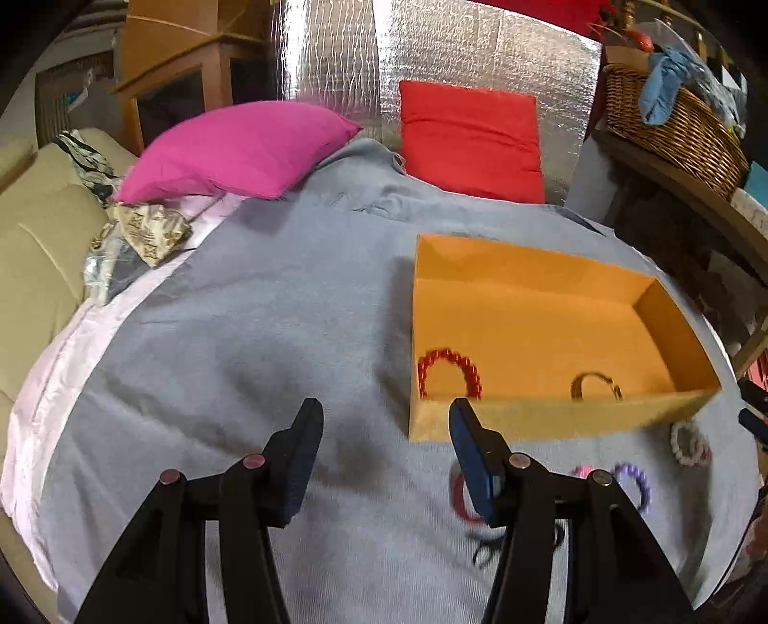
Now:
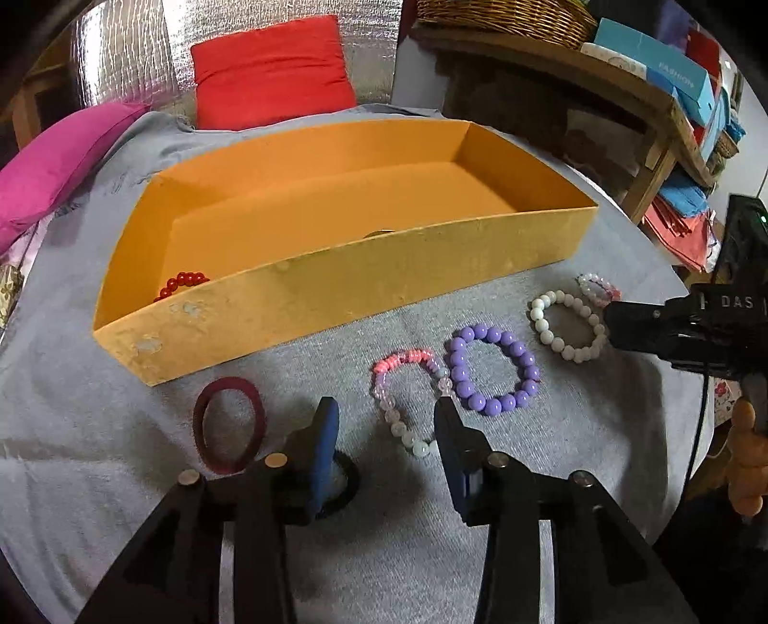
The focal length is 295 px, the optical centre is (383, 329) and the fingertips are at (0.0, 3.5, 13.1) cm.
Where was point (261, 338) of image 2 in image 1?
[520, 435]
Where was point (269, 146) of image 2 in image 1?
[509, 253]
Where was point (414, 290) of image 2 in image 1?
[610, 428]
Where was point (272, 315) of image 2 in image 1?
[541, 425]
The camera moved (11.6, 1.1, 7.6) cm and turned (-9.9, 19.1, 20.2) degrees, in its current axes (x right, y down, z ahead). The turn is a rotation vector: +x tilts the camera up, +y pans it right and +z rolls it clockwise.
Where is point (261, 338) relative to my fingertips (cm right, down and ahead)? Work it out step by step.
In image 1: (520, 435)
Lens distortion: too large to triangulate
Depth by eye ≈ 15.5 cm
Right of the camera ≈ -6.8 cm
Down from the camera ≈ 0.5 cm
Offset = (right, down, depth) - fingertips = (-6.8, 0.5, 15.5) - (0.0, 3.5, 13.1) = (-6.8, -3.0, 2.4) cm
Between the fingers? no
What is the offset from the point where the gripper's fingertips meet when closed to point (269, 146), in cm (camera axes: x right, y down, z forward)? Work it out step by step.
In image 1: (509, 253)
Lens distortion: too large to triangulate
Depth by eye ≈ 23.0 cm
Right of the camera ≈ -11.1 cm
Down from the camera ≈ -17.7 cm
Offset = (right, down, depth) - fingertips = (-11.1, -17.7, 23.0) - (0.0, 3.5, 13.1) = (-11.1, -21.2, 9.9) cm
Between the fingers? no
